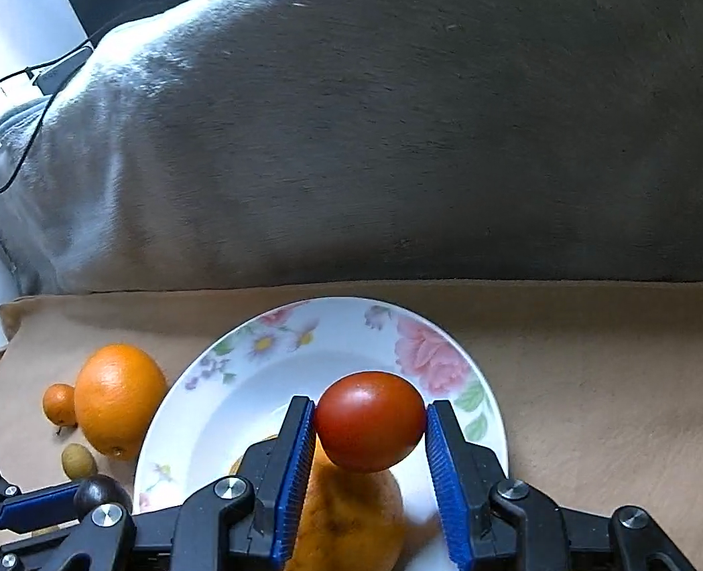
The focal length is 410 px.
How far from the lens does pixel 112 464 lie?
0.745 feet

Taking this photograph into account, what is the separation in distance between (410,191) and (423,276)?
53 millimetres

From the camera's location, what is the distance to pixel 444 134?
0.502 feet

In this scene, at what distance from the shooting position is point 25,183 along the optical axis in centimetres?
25.4

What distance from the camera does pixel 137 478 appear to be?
0.580 feet

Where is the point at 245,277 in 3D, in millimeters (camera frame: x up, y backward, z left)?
(5, -248, 65)

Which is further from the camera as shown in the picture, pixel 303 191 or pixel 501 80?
pixel 303 191

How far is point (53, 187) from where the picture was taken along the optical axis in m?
0.25

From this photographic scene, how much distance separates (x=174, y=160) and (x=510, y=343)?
0.19 meters

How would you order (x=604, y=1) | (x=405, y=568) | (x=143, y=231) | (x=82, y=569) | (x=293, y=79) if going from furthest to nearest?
(x=143, y=231)
(x=293, y=79)
(x=405, y=568)
(x=604, y=1)
(x=82, y=569)

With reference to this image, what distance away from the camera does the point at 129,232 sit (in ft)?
0.78

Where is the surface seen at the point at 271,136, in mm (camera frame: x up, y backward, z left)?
(66, -172, 36)

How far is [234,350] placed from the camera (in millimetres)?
220

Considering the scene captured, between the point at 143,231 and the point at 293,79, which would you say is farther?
the point at 143,231

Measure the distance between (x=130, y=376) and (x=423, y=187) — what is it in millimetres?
190

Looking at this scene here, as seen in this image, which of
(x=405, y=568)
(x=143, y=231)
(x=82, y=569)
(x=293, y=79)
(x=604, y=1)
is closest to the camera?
(x=82, y=569)

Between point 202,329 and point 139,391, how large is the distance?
0.07m

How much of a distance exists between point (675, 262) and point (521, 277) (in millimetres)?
83

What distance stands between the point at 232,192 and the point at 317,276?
6.8 cm

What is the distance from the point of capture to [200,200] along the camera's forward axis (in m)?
0.21

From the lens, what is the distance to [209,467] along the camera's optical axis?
0.628 ft

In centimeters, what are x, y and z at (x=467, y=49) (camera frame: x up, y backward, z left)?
(8.3, -12.4, -4.0)

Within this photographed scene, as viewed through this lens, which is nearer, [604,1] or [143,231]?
[604,1]
